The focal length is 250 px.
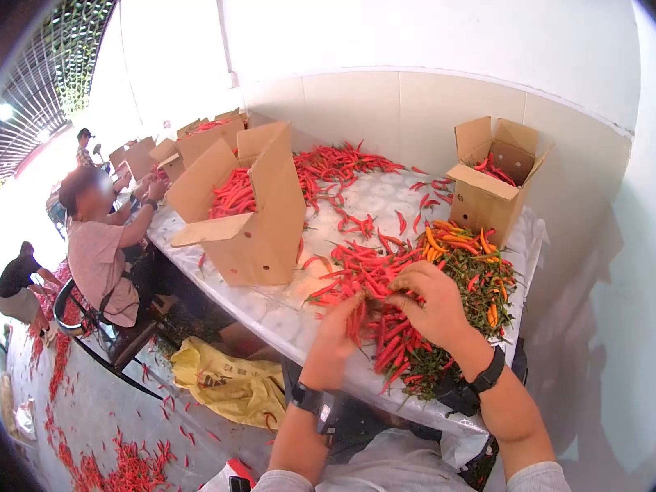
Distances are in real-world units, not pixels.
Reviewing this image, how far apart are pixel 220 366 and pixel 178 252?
1.565ft

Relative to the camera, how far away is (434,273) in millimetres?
283

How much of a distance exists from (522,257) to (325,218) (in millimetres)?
519

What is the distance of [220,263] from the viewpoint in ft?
1.59

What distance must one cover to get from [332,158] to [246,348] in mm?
849

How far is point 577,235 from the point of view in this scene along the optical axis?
59.2cm

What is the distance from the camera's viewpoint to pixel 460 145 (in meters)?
0.45

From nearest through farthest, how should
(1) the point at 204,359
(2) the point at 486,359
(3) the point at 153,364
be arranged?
(2) the point at 486,359 < (1) the point at 204,359 < (3) the point at 153,364

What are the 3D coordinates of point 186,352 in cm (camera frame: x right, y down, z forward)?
(-59.7, 43.0, 85.9)

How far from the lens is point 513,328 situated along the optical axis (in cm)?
34.7

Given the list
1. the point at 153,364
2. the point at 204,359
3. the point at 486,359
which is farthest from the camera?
the point at 153,364

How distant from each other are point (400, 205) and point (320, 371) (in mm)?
495

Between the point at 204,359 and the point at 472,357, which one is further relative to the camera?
the point at 204,359

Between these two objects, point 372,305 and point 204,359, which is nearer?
point 372,305

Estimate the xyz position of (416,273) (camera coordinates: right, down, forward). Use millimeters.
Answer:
(104, 33, 284)

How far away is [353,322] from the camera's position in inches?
14.17

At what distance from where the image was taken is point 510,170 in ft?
1.87

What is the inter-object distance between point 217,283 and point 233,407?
70.0cm

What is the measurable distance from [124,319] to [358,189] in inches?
41.18

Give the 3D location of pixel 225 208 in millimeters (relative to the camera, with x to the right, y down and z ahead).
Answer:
(-196, -71, 448)

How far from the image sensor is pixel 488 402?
0.24 metres

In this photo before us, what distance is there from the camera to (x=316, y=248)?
0.59 m

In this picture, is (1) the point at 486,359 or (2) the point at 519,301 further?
(2) the point at 519,301
